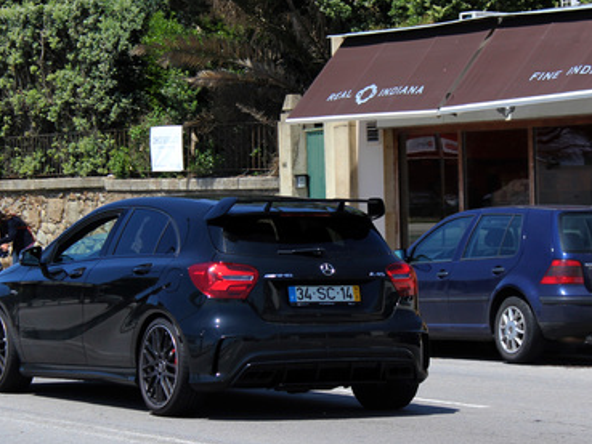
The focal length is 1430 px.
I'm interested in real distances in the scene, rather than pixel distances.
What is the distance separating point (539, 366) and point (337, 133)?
9771mm

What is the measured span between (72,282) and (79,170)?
68.0ft

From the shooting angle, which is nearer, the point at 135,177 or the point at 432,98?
the point at 432,98

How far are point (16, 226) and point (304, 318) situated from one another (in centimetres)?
1130

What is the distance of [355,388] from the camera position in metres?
11.1

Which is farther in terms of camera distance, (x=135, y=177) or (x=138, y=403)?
(x=135, y=177)

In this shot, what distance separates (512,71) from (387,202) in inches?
169

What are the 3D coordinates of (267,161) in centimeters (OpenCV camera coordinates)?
(-55, -115, 2697)

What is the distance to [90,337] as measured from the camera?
10.9 m

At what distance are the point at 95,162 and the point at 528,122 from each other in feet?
42.1

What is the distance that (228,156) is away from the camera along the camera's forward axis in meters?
27.9

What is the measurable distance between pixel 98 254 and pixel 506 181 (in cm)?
1140

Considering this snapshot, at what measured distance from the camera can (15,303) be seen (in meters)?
11.9

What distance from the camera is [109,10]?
32.4 m

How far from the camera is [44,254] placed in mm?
11814

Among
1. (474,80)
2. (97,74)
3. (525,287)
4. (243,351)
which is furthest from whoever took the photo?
(97,74)

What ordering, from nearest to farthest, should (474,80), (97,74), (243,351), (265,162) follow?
(243,351) < (474,80) < (265,162) < (97,74)

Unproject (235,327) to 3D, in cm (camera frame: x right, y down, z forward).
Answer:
(-42, 73, 979)

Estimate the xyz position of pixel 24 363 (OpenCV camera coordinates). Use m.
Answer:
(-2.26, 1.18, 11.84)

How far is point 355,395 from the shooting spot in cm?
1134

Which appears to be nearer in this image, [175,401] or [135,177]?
[175,401]

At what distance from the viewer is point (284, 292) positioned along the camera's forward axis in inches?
393

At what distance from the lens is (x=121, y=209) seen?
439 inches
